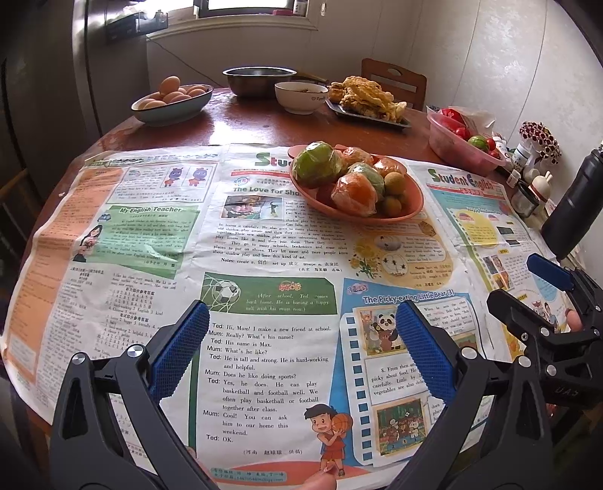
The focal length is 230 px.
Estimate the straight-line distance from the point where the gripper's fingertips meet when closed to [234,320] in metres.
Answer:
0.058

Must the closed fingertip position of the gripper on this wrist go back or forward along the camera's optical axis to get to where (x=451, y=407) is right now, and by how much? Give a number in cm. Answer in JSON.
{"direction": "back", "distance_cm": 9.1}

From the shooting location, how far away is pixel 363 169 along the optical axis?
0.232 m

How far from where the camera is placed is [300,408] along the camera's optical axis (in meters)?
0.120

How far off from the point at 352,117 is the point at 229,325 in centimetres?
46.8

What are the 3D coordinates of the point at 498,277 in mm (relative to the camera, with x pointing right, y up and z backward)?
(249, -45, -212)

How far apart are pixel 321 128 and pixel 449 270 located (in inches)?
12.94

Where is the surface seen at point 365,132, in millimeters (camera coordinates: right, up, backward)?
(130, 221, -421)

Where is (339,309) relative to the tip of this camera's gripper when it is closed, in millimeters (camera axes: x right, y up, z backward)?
(30, -17, -41)

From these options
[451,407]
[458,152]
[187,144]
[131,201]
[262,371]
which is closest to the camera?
[451,407]

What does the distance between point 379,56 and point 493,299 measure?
1511 mm

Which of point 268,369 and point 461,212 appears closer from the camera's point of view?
point 268,369

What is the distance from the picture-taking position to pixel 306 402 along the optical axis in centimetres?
12.3

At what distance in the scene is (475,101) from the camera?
0.698m

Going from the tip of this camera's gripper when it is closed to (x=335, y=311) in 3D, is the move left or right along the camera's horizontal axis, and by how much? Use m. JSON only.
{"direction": "right", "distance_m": 0.027}

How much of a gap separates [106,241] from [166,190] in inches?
3.74

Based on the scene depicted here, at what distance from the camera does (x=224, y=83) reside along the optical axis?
100.2 centimetres

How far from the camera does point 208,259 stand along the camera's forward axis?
185 millimetres

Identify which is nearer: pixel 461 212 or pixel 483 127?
pixel 461 212

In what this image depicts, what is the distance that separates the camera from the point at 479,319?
0.172m

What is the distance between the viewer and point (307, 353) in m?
0.146

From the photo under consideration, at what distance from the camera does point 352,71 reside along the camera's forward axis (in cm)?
107.9

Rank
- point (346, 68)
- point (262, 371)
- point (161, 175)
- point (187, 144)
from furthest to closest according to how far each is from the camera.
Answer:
1. point (346, 68)
2. point (187, 144)
3. point (161, 175)
4. point (262, 371)

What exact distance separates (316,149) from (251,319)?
16.3cm

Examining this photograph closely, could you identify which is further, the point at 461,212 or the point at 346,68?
the point at 346,68

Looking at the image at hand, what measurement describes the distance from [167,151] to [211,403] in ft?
1.057

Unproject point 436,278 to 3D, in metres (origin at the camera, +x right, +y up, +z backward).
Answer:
(0.134, -0.037, -0.201)
